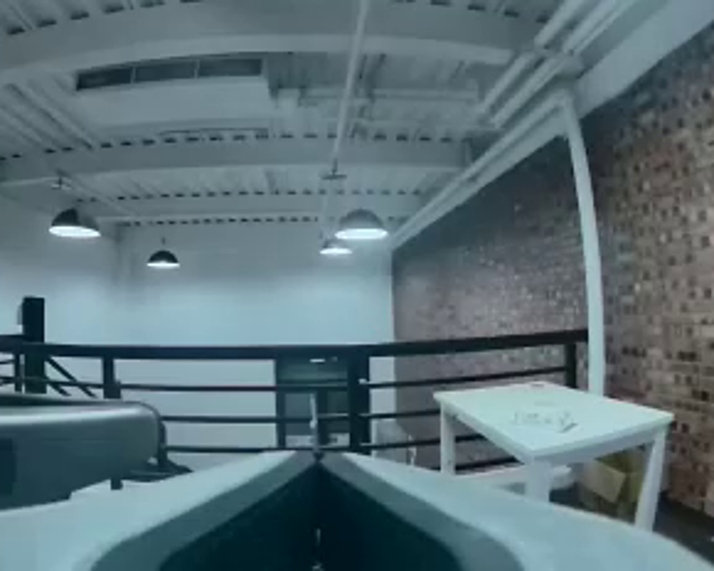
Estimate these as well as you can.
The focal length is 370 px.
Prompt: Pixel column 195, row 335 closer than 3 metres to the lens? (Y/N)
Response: N

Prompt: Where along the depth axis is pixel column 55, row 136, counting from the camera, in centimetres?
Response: 294.3 centimetres

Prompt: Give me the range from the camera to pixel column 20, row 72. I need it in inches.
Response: 63.5 inches

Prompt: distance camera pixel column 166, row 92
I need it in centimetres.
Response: 214.5 centimetres

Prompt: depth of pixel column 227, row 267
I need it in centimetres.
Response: 580.5 centimetres

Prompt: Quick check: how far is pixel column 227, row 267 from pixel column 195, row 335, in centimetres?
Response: 122.9 centimetres

